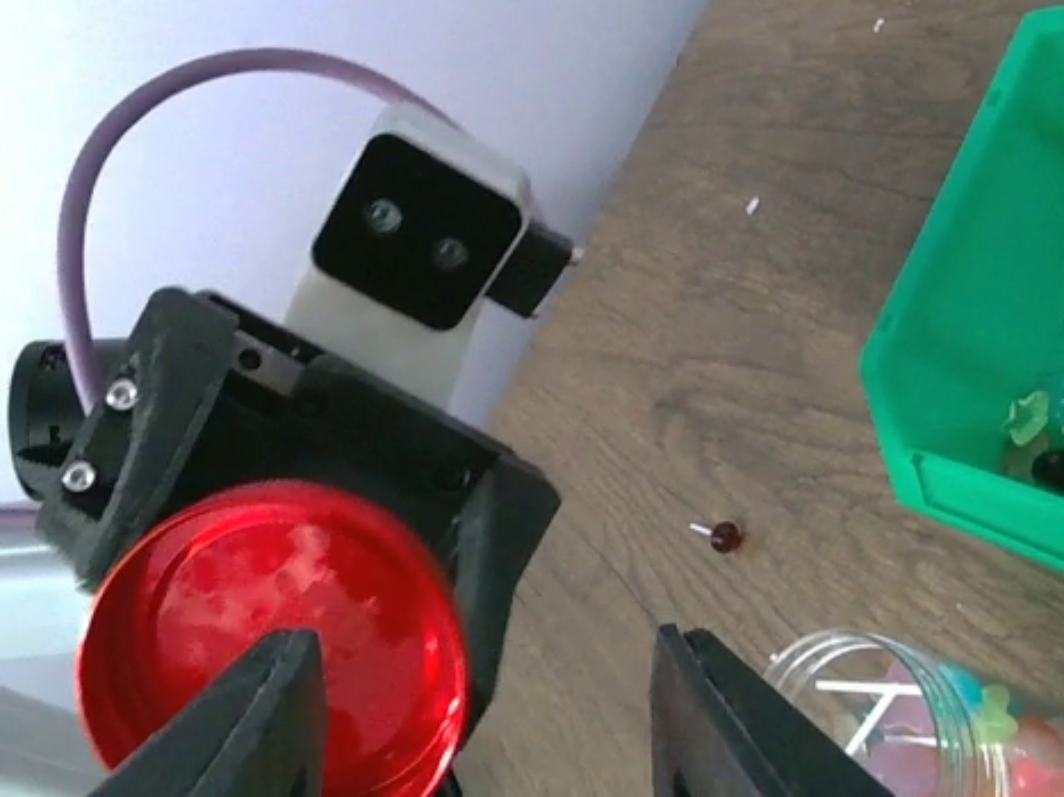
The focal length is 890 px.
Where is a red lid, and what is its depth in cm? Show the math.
Location: (272, 554)
Edge pixels: (110, 576), (462, 734)
Apparent span = √((462 - 110)² + (734 - 576)²) = 386 px
Actual span ≈ 6.4 cm
Distance = focal length × actual span / apparent span = 890 × 6.4 / 386 = 14.8 cm
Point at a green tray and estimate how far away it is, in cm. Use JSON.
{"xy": [969, 331], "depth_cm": 32.5}
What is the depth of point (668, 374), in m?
0.558
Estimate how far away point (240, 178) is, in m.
0.695
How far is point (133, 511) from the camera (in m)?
0.154
